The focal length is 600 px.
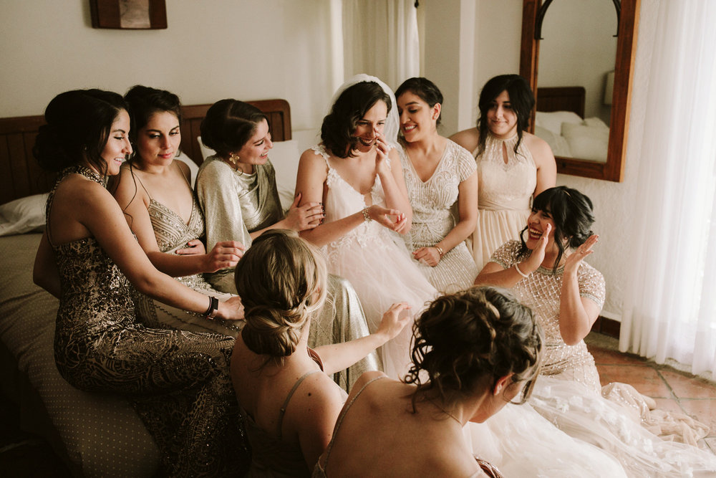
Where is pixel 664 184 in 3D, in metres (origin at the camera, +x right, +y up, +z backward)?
(1.39, 0.25, -2.71)

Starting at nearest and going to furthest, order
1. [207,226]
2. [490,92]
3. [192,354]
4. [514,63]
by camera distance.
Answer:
1. [192,354]
2. [207,226]
3. [490,92]
4. [514,63]

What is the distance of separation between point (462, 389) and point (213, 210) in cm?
136

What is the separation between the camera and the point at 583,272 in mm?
1965

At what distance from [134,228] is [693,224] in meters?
2.36

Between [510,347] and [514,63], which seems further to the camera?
[514,63]

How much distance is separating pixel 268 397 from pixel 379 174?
1.30 meters

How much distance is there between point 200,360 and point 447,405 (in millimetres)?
797

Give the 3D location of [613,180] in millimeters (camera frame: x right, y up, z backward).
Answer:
(1289, 293, -3014)

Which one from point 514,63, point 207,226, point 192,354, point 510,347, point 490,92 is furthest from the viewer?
point 514,63

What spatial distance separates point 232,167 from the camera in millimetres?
2262

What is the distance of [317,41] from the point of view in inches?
161

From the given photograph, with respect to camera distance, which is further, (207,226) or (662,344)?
(662,344)

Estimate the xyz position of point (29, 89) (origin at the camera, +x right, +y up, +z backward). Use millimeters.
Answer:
(-1714, 778, -3115)

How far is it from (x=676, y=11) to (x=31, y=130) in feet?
10.3

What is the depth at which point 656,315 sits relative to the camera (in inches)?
112

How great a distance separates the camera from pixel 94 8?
320cm

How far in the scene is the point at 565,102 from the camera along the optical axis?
3219 millimetres

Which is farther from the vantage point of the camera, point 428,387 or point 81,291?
point 81,291

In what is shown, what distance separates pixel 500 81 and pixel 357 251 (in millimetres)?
1095

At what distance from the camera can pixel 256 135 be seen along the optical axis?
221 cm

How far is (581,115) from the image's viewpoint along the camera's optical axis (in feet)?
10.3

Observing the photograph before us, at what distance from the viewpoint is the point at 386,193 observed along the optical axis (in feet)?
7.86
